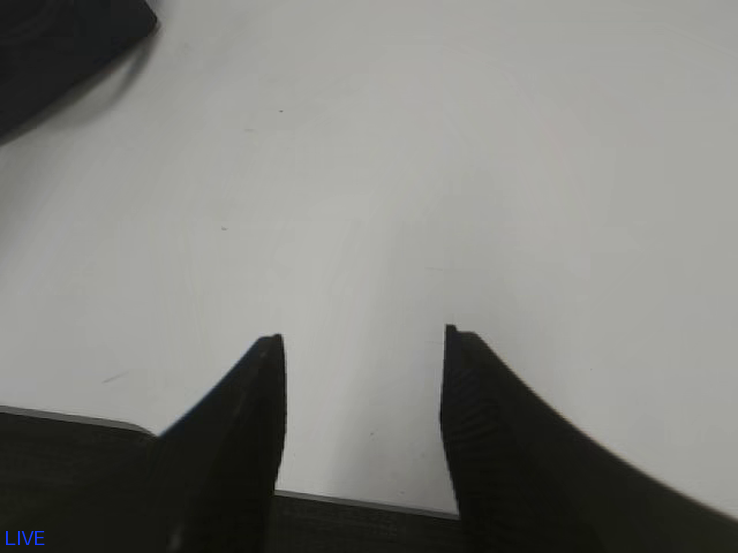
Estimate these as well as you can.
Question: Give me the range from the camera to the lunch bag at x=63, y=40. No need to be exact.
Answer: It's roughly 0.43 m from the lens.

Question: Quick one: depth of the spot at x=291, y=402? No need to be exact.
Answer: The camera is 0.35 m from the spot at x=291, y=402.

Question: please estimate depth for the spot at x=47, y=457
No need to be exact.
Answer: The depth is 0.33 m.

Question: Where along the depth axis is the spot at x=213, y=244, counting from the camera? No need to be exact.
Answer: It's about 0.41 m away.

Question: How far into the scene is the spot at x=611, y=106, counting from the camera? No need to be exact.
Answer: Roughly 0.50 m from the viewpoint.

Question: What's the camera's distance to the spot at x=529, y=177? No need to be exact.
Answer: Estimated at 0.45 m.

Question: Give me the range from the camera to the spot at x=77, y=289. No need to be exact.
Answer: That's 0.39 m.

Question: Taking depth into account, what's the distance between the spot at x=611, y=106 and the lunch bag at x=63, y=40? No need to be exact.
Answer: Straight line: 0.45 m.

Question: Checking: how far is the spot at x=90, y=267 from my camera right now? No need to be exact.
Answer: Looks like 0.40 m.

